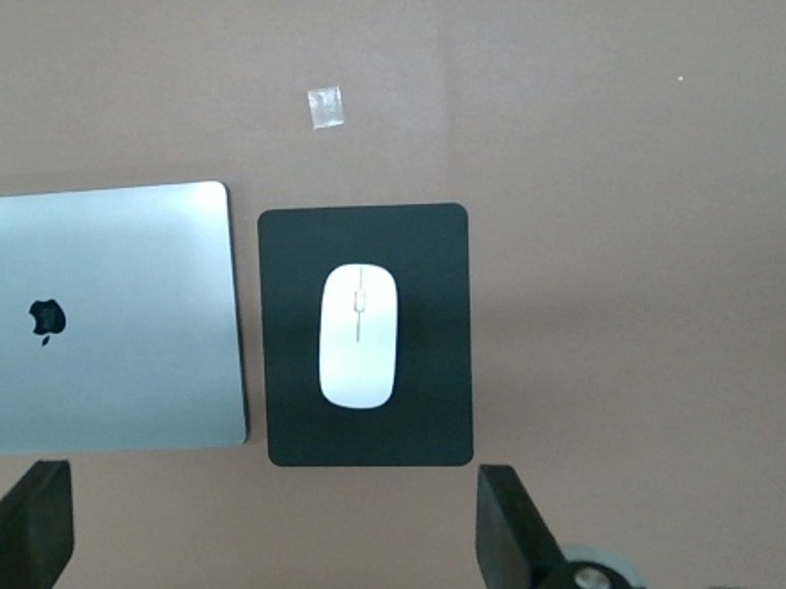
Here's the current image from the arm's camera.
If a reach ended at the silver laptop instead of the mouse, which way must the arm go to fix it, right or left?
A: right B: left
Answer: A
Does moving the mouse rightward, as the camera sees it, eat into the gap between it and the silver laptop?
A: yes B: no
Answer: B
